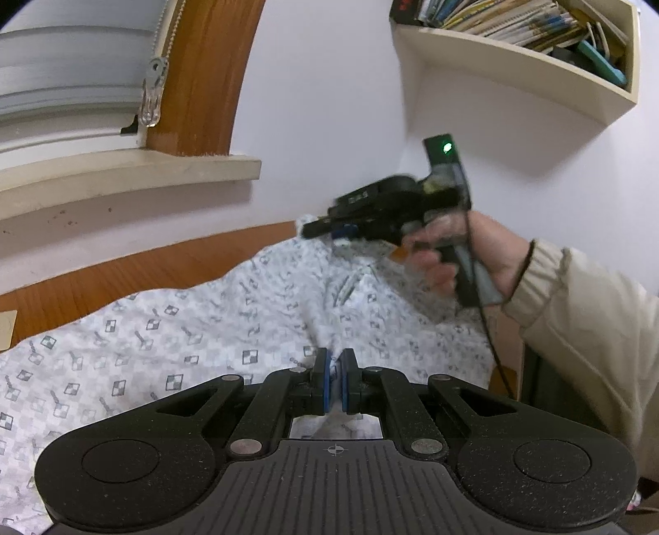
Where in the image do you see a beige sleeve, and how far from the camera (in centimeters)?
(577, 309), 22.3 centimeters

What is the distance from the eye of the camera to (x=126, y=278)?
0.27 m

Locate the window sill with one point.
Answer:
(123, 173)

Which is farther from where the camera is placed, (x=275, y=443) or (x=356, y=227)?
(x=356, y=227)

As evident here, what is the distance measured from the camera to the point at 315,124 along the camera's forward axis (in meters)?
0.49

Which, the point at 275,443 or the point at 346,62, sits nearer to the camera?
the point at 275,443

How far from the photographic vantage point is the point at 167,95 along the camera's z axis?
279 mm

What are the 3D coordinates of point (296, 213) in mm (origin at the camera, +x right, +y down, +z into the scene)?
(-73, -125, 562)

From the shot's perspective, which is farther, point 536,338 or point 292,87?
point 292,87

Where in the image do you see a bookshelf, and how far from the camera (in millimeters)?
(514, 61), 454 millimeters

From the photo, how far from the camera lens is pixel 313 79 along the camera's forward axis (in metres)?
0.43

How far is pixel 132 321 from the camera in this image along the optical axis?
0.20 m

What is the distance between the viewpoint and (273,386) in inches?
3.46

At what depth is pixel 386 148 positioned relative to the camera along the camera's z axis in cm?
74.2

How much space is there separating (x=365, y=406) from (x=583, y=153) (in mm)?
863

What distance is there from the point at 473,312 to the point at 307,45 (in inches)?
17.72

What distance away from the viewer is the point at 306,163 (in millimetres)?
522

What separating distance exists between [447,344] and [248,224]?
0.34 metres

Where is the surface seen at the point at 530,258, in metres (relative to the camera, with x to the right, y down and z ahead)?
(0.191, -0.023, 0.262)

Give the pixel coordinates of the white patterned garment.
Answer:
(173, 329)

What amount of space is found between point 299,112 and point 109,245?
0.34 meters
